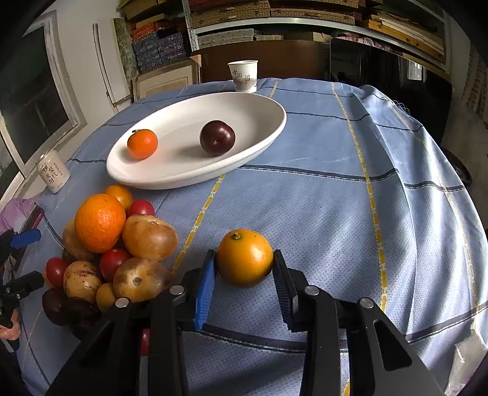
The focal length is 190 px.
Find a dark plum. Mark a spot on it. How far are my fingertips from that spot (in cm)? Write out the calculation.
Where the fingertips would meet: pixel (246, 259), depth ≈ 12.9 cm
Dark plum: pixel (217, 137), depth ≈ 19.0 cm
Forward = object depth − fingertip depth = 19.0 − 12.9 = 6.1 cm
Right of the fingertips ≈ -3.1 cm
Down from the fingertips ≈ -11.2 cm
Total distance = √(forward² + right² + down²) = √(6.1² + (-3.1)² + (-11.2)²) = 13.1 cm
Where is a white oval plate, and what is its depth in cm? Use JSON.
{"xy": [171, 180], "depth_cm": 15.0}
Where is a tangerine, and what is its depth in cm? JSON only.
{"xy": [142, 143], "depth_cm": 21.3}
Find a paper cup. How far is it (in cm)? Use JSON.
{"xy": [244, 76], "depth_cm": 36.6}
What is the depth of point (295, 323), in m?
0.066
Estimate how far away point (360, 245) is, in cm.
13.0
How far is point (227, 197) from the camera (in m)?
0.180
